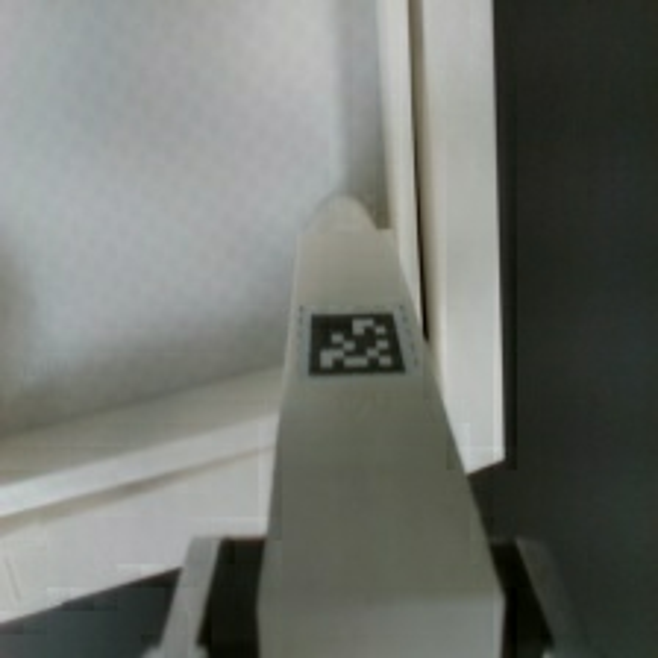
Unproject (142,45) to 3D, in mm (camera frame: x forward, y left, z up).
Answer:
(166, 68, 56)

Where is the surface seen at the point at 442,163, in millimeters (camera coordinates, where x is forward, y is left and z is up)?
(150, -35, 29)

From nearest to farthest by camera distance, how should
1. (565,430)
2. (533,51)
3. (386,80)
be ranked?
1. (386,80)
2. (533,51)
3. (565,430)

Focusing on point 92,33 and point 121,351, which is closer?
point 92,33

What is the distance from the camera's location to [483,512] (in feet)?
0.683

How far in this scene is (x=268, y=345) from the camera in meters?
0.189

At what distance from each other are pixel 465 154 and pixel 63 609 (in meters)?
0.205

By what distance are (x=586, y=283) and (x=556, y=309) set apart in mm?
13

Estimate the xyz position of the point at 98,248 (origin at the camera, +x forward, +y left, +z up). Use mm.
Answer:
(179, 90, 16)

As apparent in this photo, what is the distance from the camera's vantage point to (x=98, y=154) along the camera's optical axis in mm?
172

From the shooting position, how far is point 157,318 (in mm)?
185

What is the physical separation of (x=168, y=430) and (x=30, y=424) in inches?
2.57

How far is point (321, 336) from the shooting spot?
0.109 meters

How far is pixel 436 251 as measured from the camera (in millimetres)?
156

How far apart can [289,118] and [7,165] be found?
0.105 metres

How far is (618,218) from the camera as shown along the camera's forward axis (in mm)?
184

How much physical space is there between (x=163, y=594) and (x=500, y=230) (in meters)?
0.172

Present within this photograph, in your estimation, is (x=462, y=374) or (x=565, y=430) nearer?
(x=462, y=374)

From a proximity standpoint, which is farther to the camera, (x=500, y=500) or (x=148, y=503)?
(x=500, y=500)

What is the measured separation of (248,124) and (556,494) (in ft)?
0.526

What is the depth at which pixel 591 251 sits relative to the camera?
0.611ft

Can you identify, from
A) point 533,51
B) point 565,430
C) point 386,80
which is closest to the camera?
point 386,80

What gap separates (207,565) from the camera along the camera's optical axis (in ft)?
0.277
